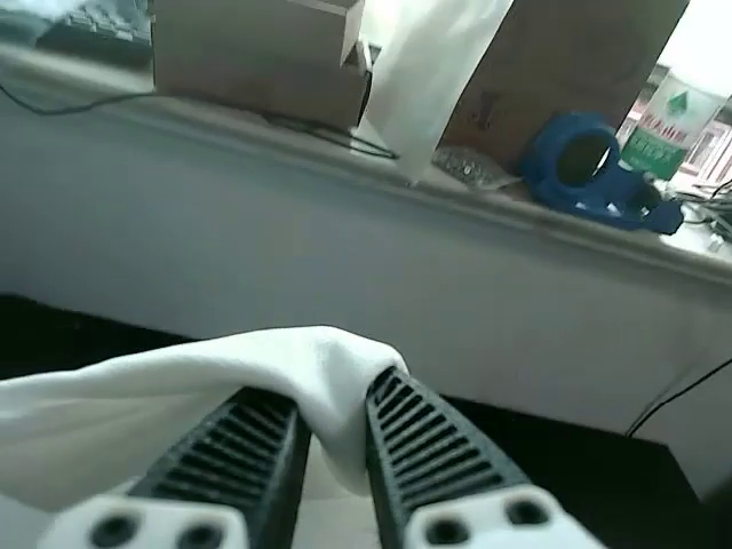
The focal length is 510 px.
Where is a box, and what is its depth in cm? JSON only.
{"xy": [561, 56], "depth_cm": 47.8}
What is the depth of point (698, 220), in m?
0.594
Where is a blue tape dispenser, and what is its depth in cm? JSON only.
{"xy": [615, 195], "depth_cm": 53.1}
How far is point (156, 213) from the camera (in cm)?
53.2
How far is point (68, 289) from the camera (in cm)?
58.9
